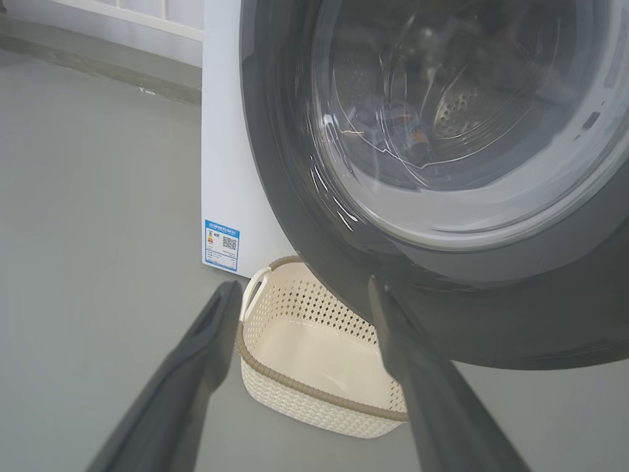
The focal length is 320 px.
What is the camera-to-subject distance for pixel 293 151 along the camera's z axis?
0.41 m

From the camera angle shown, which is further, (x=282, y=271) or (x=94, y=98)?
(x=94, y=98)

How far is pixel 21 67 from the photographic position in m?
0.98

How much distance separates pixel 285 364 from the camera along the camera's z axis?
0.53 m

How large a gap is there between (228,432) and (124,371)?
6.95 inches

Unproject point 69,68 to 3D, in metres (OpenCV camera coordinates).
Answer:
(-0.824, -0.562, 1.027)

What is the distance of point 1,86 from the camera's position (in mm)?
917

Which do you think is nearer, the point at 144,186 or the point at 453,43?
the point at 453,43

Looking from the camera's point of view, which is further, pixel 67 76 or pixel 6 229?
pixel 67 76

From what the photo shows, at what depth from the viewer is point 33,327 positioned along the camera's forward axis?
18.68 inches

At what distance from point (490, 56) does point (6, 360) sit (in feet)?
2.43

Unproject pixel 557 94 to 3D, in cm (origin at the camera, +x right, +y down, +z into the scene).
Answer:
(28.3, -16.5, 36.2)

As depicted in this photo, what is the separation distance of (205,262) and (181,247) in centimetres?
8.3

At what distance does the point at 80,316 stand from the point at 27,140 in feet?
1.93

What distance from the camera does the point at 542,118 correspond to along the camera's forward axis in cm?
38.2

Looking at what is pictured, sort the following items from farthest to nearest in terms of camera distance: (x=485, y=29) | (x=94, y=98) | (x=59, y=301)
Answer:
(x=94, y=98) > (x=59, y=301) > (x=485, y=29)

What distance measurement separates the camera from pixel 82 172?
0.76m

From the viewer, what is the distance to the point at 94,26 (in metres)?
1.04

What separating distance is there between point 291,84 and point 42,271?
0.54 meters

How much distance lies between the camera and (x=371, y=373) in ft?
1.81

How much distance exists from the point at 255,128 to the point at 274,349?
14.22 inches

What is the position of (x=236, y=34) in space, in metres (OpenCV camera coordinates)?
(-0.093, -0.241, 0.374)

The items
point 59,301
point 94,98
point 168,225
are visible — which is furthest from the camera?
point 94,98
